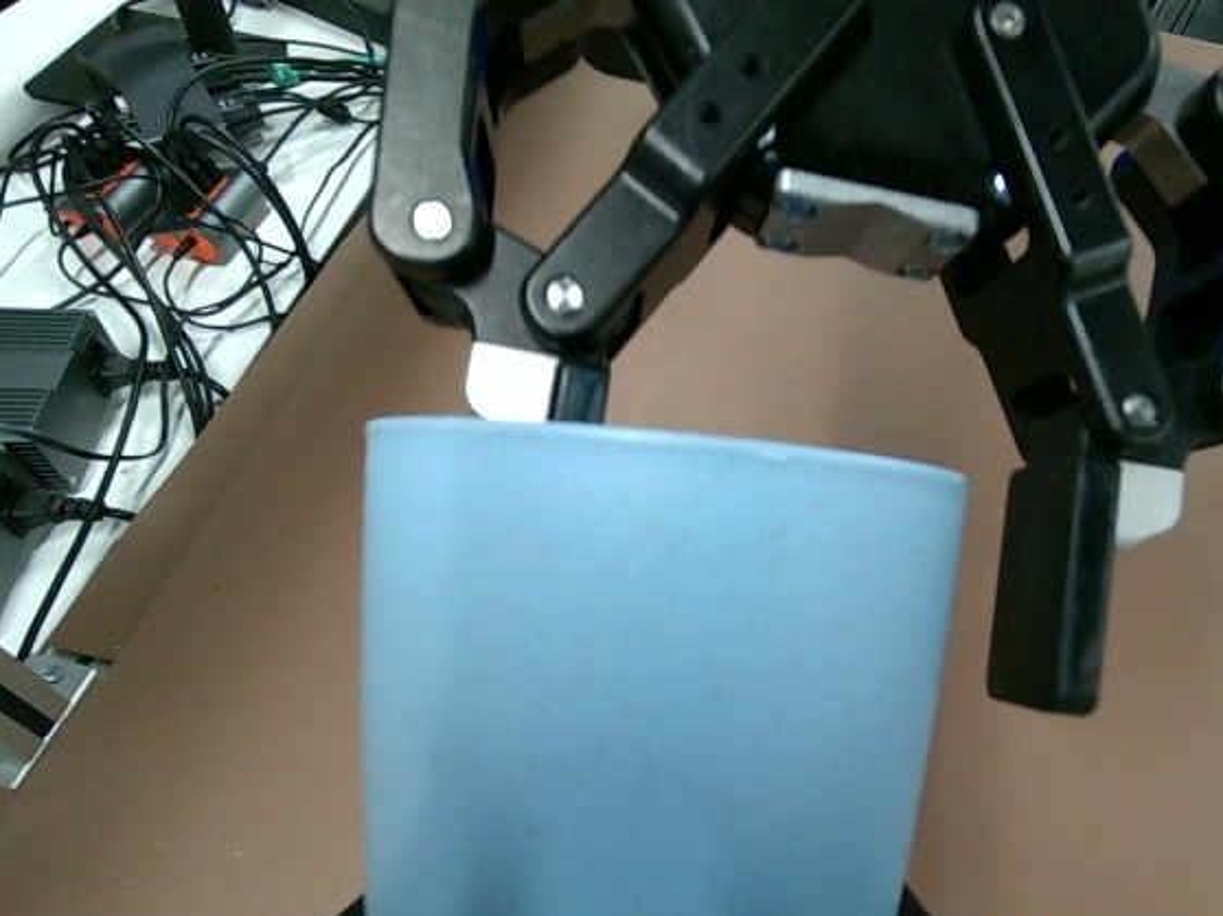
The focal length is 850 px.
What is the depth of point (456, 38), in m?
0.118
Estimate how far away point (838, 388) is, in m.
0.692
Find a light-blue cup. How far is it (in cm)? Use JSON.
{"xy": [652, 647], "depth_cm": 7.5}
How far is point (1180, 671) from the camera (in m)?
0.576
